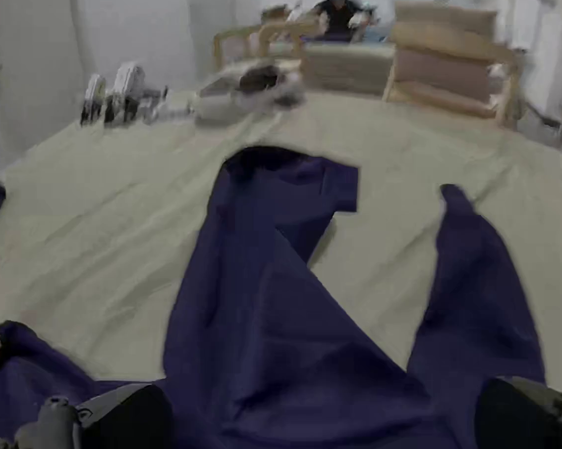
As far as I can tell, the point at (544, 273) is 8.3 in from the camera.
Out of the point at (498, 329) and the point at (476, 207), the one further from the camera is the point at (476, 207).
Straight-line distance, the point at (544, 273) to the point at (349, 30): 126.2 in.
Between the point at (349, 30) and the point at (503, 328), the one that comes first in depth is the point at (503, 328).
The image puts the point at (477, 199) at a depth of 12.5 in.
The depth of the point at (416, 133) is 19.7 in.
